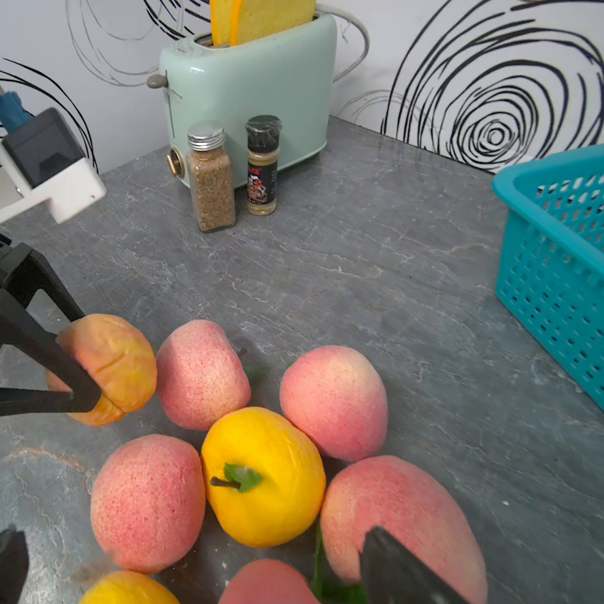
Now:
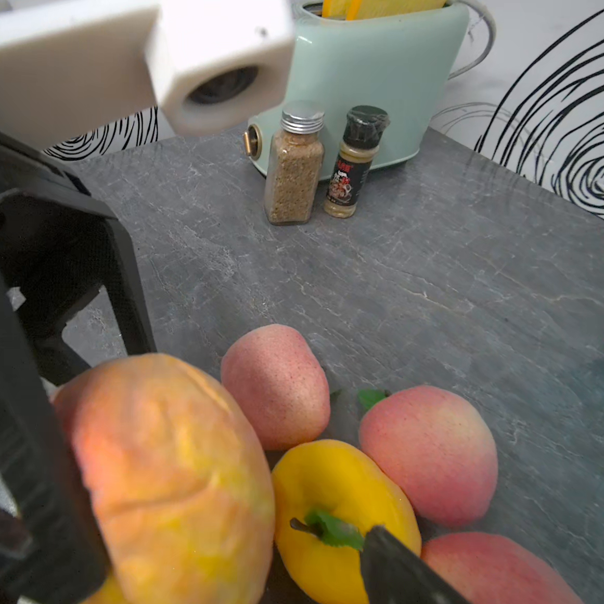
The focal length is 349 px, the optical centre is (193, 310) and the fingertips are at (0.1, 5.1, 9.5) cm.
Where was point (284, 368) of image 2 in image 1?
[195, 356]
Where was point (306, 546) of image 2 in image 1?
[226, 497]
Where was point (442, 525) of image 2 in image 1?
[348, 459]
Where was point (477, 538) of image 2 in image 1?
[367, 461]
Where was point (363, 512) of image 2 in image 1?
[265, 458]
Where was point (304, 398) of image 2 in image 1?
[216, 378]
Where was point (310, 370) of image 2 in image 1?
[218, 353]
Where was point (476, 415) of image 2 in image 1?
[363, 360]
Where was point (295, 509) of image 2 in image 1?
[215, 470]
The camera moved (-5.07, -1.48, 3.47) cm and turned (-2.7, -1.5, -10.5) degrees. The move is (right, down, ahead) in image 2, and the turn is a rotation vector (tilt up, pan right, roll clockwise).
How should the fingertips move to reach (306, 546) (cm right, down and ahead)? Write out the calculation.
Match in image 1: (226, 497)
Lens distortion: small
Corrected for the turn = (226, 497) rotated by (2.7, 1.5, 10.5) degrees = (202, 480)
Parallax in x = 202 − 306 = -104 px
Pixels from centre = 202 − 193 = 9 px
Depth = (focal length × move right − pixels from centre × move ahead) ÷ parallax = (349 × (-5.07) − 9 × 3.47) ÷ (-104) = (-1769.43 − 31.23) ÷ (-104) = -1800.66 ÷ (-104) = 17.3 cm
Right of the camera ≈ 5.6 cm
Down from the camera ≈ 11.0 cm
Offset = (right, down, depth) − fingertips = (5.6, 11.0, 17.3) − (0.1, 5.1, 9.5) = (5.5, 5.9, 7.8) cm
Would closing now pinch that exact spot? no
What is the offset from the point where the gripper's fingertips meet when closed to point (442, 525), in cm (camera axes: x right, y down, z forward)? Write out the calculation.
Match in image 1: (348, 459)
Lens distortion: small
Corrected for the turn = (348, 459) rotated by (2.7, 1.5, 10.5) degrees = (328, 468)
Parallax in x = 328 − 442 = -114 px
Pixels from centre = 328 − 193 = 135 px
Depth = (focal length × move right − pixels from centre × move ahead) ÷ parallax = (349 × (-5.07) − 135 × 3.47) ÷ (-114) = (-1769.43 − 468.45) ÷ (-114) = -2237.88 ÷ (-114) = 19.6 cm
Right of the camera ≈ 14.1 cm
Down from the camera ≈ 11.3 cm
Offset = (right, down, depth) − fingertips = (14.1, 11.3, 19.6) − (0.1, 5.1, 9.5) = (14.0, 6.2, 10.1) cm
Would closing now pinch that exact spot? no
